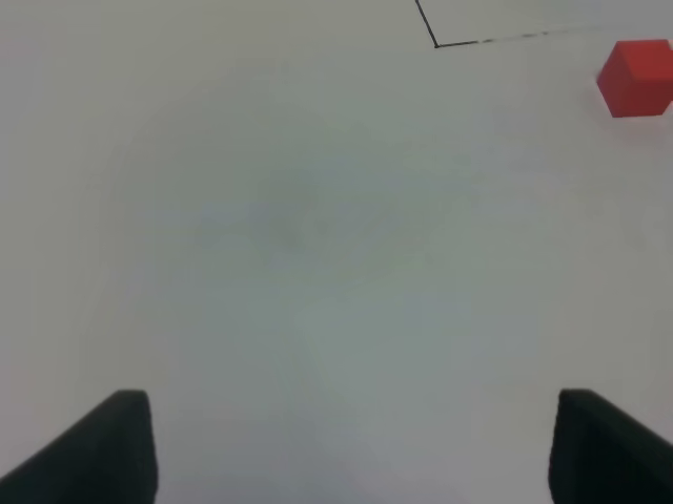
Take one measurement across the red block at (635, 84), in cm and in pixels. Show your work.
Actual size ≈ 5.1 cm
Edges: (635, 41), (635, 116)
Size in the image = 116 - 41 = 75 px
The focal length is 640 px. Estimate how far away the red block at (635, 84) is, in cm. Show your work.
Distance = focal length × actual size / size in the image = 640 × 5.1 / 75 = 43.5 cm
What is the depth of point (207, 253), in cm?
39.1
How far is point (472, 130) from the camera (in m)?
0.456
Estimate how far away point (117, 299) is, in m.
0.371
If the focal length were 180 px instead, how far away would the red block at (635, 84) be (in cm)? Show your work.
Distance = focal length × actual size / size in the image = 180 × 5.1 / 75 = 12.2 cm
